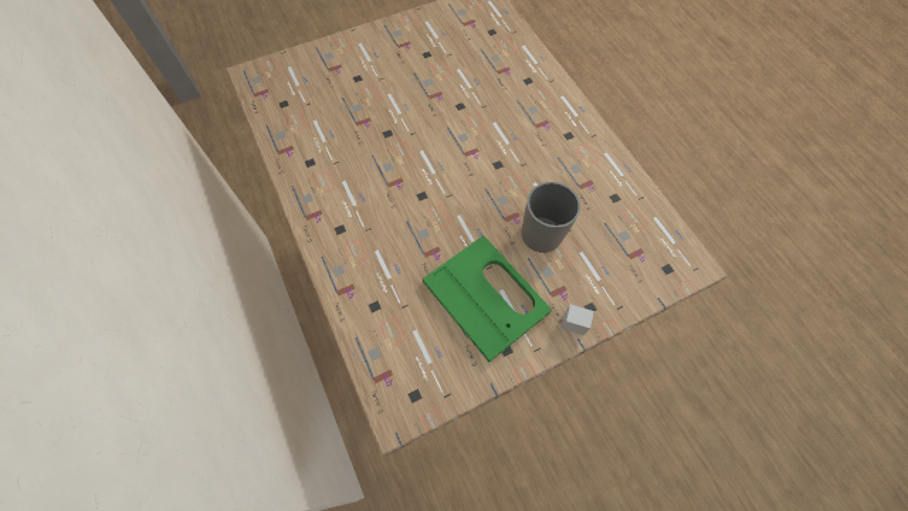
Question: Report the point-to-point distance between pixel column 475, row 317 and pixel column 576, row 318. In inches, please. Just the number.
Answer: 5.9

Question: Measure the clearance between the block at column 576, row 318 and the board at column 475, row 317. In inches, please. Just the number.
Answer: 0.8

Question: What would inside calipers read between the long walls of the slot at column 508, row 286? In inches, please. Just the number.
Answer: 1.5

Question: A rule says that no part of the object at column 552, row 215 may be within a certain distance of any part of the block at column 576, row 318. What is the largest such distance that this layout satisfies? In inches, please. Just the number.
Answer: 4.0

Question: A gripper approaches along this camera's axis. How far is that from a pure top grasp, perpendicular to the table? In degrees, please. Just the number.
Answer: 25

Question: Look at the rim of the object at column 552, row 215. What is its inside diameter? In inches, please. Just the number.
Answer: 2.9

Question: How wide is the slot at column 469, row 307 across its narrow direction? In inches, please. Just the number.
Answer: 1.0

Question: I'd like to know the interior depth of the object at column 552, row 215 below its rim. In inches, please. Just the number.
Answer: 3.8

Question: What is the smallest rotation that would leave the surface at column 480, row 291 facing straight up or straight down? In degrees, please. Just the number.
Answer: 1

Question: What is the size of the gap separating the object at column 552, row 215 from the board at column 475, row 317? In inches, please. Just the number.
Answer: 1.9

